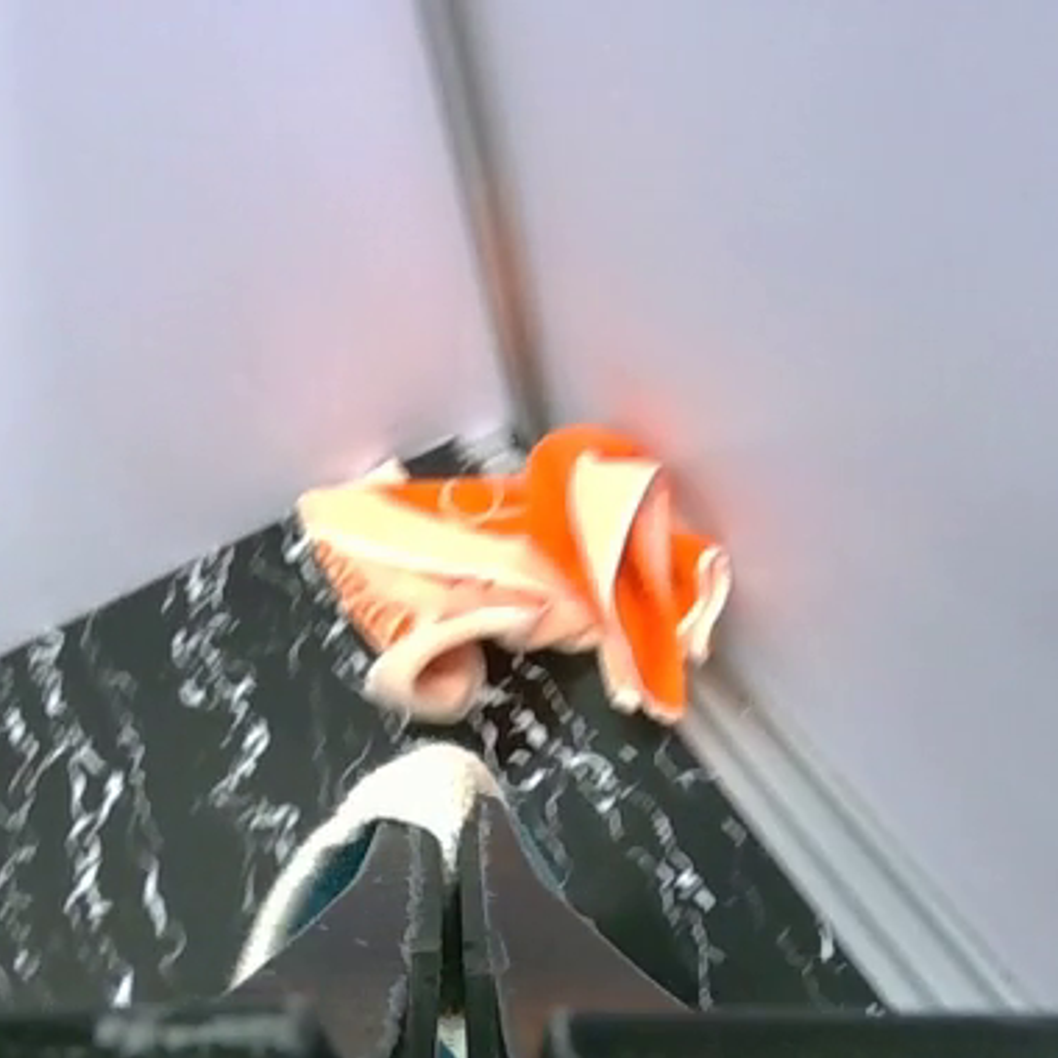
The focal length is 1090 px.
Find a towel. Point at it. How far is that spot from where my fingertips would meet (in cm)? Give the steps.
Where the fingertips would meet: pixel (452, 822), depth ≈ 14.9 cm
Towel: pixel (561, 555), depth ≈ 73.8 cm
Ahead = object depth - fingertip depth = 73.8 - 14.9 = 58.9 cm
Right of the fingertips ≈ 6.7 cm
Down from the fingertips ≈ -10.4 cm
Straight-line distance = √(ahead² + right² + down²) = √(58.9² + 6.7² + (-10.4)²) = 60.2 cm
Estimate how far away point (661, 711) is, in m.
0.681
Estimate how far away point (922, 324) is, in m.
0.414
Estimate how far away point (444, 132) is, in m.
0.733
